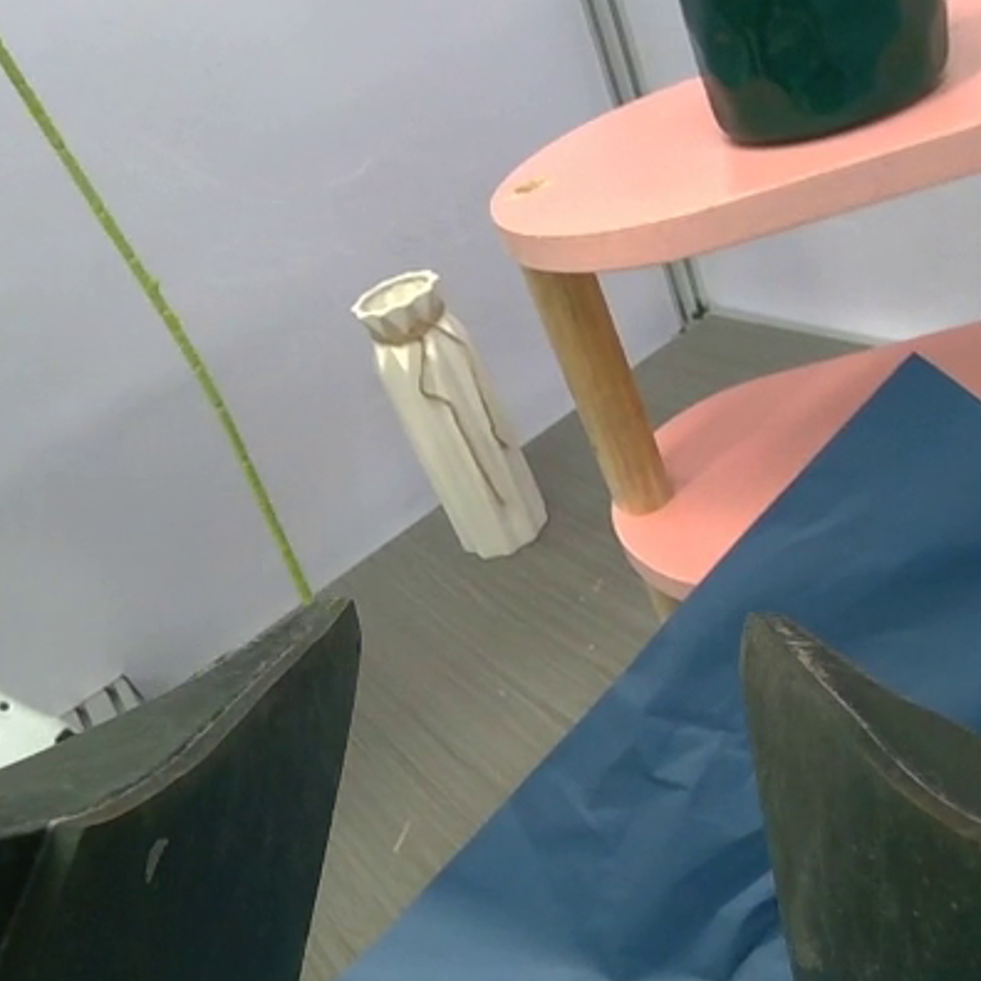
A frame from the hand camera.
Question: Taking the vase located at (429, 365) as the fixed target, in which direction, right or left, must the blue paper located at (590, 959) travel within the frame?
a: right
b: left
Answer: b

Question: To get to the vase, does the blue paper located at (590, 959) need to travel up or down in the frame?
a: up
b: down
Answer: a

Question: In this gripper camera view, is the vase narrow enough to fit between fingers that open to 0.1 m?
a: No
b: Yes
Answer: b

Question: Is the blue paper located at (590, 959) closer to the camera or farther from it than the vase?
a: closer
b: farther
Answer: a

